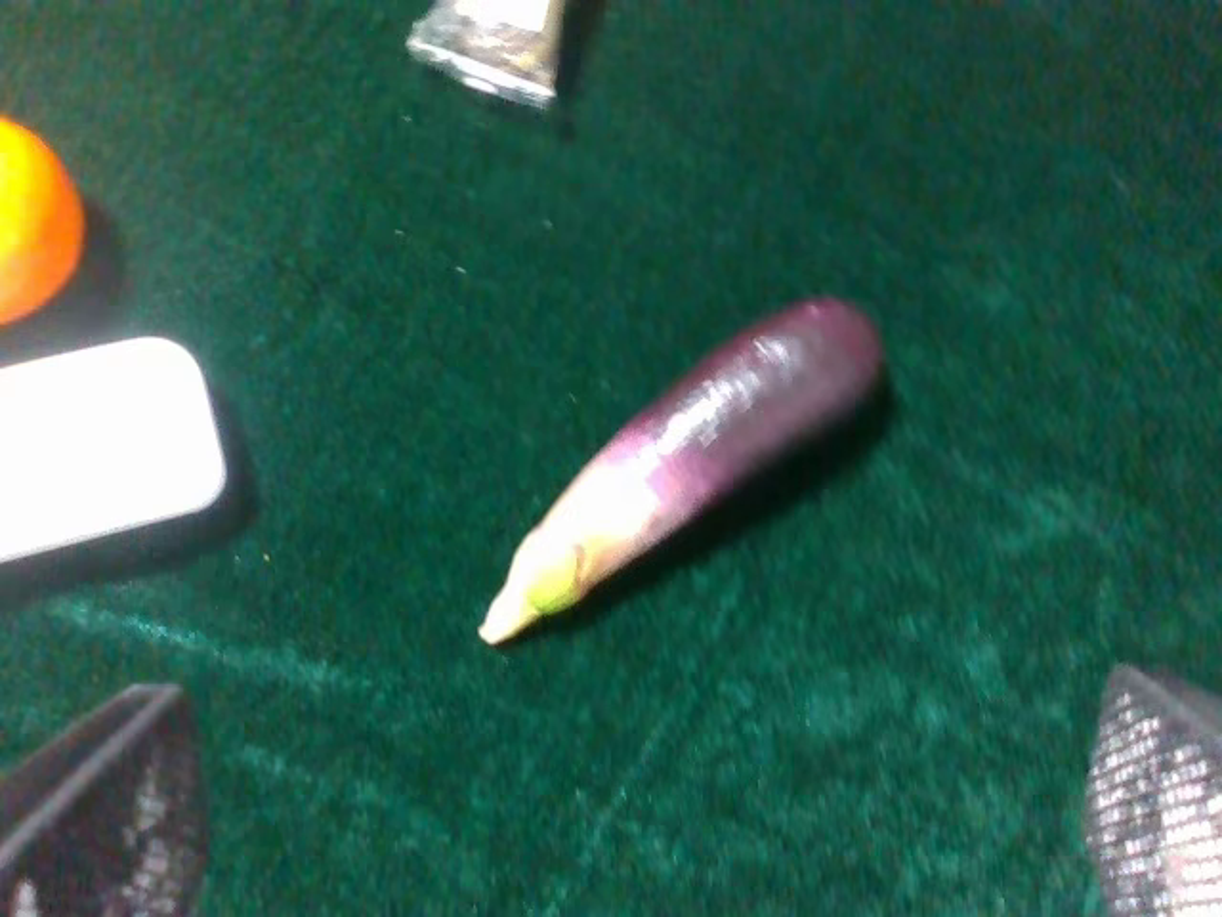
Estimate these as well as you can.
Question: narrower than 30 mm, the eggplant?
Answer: Nope

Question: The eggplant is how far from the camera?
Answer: About 387 mm from the camera.

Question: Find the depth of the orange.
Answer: Estimated at 388 mm.

